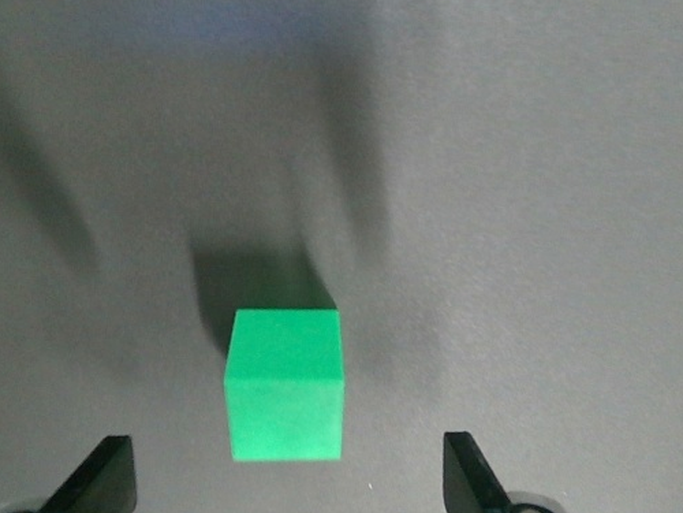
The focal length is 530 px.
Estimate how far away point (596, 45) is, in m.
0.137
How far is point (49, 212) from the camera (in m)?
0.157
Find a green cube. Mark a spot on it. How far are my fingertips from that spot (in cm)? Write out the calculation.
Where the fingertips would meet: at (290, 469), depth ~ 16.4 cm
Green cube: at (284, 368), depth ~ 15.8 cm
Forward = object depth - fingertip depth = 15.8 - 16.4 = -0.6 cm
Right of the fingertips ~ -0.1 cm
Down from the fingertips ~ -3.2 cm
Straight-line distance = sqrt(forward**2 + right**2 + down**2) = sqrt((-0.6)**2 + (-0.1)**2 + (-3.2)**2) = 3.3 cm
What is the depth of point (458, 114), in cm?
14.5
